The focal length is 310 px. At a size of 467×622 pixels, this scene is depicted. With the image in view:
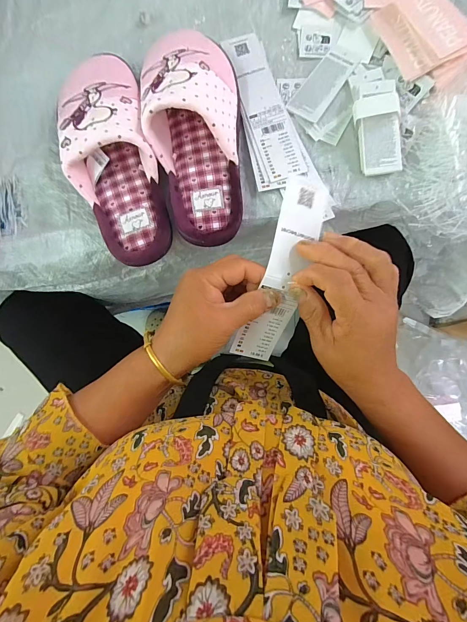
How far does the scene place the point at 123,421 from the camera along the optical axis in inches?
11.30

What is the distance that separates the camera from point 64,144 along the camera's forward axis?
0.319 meters

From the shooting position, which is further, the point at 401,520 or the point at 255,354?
the point at 255,354

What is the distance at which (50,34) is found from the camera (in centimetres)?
39.7

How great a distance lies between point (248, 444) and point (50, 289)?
1.168ft

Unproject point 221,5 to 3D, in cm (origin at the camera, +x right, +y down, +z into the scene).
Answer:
(-1.5, -38.0, 39.1)

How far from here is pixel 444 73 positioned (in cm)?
34.2

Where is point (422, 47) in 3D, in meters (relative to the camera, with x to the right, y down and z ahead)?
(0.201, -0.280, 0.335)

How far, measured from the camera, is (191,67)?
1.031 feet

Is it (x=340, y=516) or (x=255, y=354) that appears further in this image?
(x=255, y=354)

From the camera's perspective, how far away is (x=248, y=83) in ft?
1.214

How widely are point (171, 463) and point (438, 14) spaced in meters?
0.503

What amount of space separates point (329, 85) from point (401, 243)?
0.212 m

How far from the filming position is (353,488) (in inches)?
8.19

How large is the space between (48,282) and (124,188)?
173 millimetres

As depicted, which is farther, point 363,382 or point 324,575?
point 363,382

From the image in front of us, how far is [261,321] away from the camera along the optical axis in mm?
316

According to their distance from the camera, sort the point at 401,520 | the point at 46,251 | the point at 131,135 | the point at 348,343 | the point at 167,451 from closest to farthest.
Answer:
the point at 401,520, the point at 167,451, the point at 348,343, the point at 131,135, the point at 46,251

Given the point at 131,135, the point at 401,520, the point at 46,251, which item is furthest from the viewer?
the point at 46,251

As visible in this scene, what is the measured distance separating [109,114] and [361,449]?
388 millimetres

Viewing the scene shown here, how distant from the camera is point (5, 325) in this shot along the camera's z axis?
47.4cm

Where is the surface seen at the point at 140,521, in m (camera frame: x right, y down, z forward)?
(-0.053, 0.121, 0.181)

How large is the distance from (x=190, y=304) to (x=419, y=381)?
0.787 meters
